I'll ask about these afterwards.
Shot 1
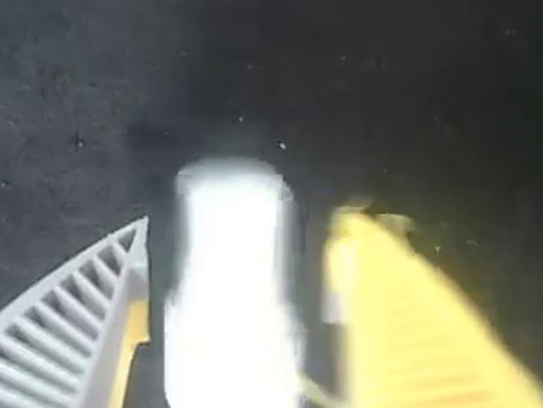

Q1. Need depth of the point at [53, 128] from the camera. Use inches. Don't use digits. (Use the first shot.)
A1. Five inches.

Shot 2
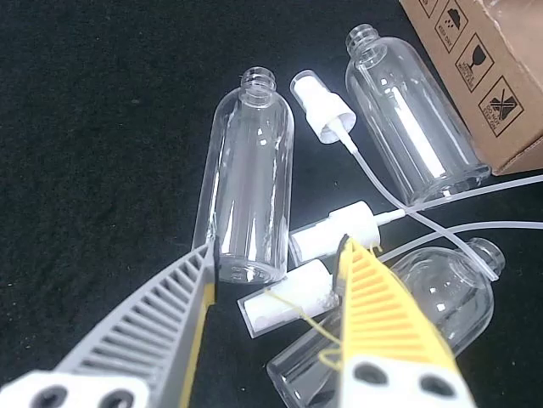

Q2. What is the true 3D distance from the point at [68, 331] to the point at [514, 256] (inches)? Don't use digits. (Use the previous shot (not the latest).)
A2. Three inches.

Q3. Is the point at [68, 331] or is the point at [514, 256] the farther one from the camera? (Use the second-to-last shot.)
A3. The point at [514, 256].

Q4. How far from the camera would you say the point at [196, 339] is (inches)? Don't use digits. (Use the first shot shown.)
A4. Five inches.

